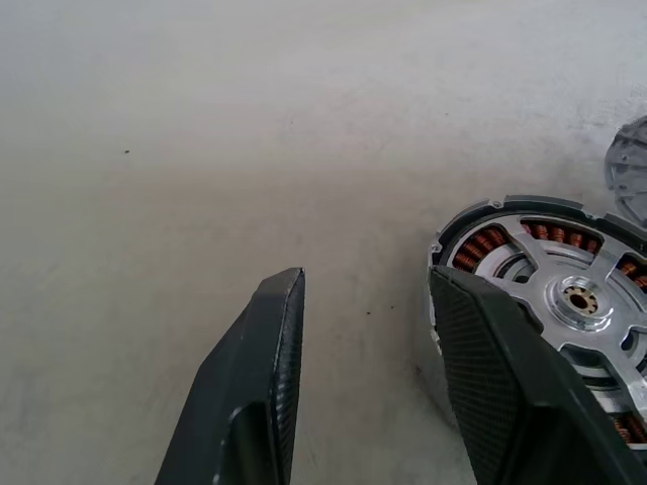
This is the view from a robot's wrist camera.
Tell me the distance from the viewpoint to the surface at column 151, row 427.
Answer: About 116 millimetres.
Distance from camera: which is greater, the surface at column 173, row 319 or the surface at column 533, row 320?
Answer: The surface at column 173, row 319.
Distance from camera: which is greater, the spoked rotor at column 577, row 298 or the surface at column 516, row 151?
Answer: The surface at column 516, row 151.
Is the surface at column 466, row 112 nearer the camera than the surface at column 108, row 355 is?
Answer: No.
